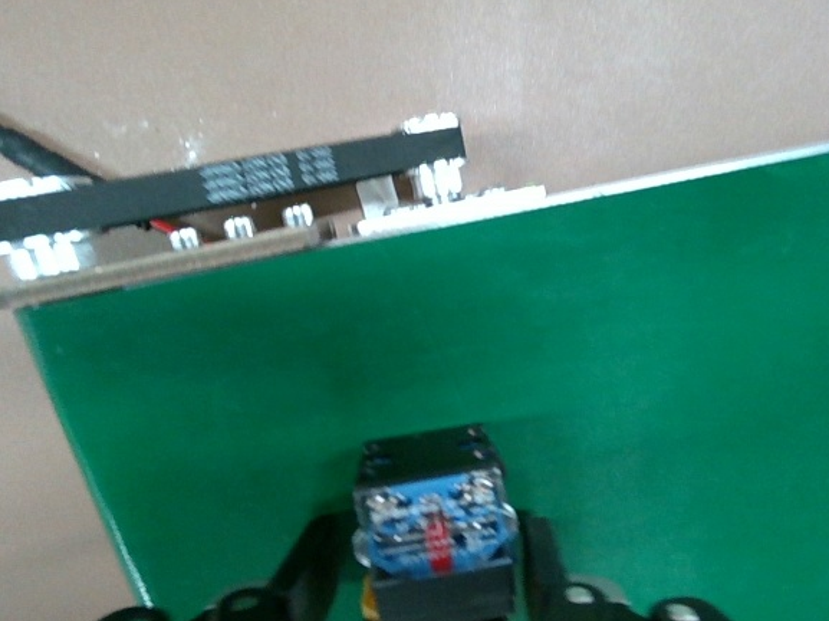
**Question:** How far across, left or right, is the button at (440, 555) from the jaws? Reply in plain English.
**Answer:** Seen from the wrist camera, the button at (440, 555) is offset from the fingertips by 0.5 centimetres to the right.

